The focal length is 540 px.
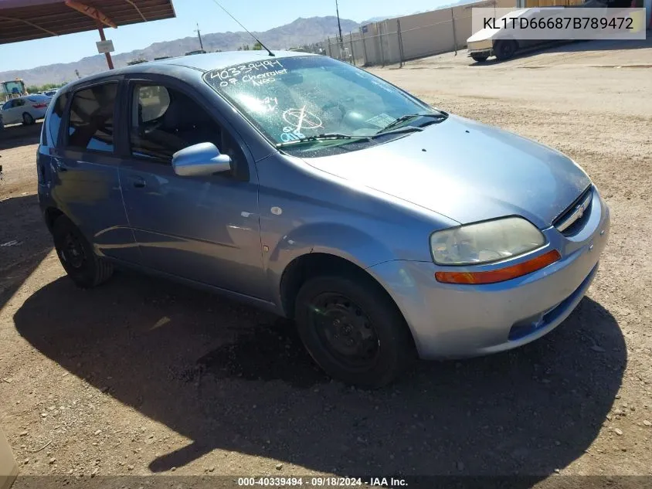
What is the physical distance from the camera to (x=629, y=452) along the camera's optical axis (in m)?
2.38

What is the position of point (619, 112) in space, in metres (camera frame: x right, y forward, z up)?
(4.68, 8.69, 2.11)

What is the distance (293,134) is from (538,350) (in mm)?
1887

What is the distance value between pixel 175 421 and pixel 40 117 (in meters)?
30.2

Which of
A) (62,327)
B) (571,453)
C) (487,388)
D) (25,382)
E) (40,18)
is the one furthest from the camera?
(40,18)

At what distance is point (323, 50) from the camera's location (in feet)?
129

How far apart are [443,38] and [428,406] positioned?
119 feet

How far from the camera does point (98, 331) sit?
13.5 feet

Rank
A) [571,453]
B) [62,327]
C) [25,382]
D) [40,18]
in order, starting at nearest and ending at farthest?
[571,453] < [25,382] < [62,327] < [40,18]

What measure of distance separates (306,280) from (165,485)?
1220 mm

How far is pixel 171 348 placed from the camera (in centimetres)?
374

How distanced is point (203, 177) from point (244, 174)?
0.37 metres

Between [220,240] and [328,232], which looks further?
[220,240]

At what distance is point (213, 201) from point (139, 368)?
4.08 ft

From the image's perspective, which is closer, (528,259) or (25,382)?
(528,259)

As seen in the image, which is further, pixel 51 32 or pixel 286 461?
pixel 51 32

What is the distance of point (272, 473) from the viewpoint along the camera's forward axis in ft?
8.35

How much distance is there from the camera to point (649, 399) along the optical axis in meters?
2.67

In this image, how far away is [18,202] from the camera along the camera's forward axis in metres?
8.93

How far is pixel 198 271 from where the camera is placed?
3.57 m

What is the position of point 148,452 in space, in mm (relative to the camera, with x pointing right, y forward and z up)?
(-914, 2805, -1071)

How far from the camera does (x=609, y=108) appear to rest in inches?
359

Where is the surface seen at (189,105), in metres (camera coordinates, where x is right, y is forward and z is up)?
(-0.85, 3.41, 0.87)
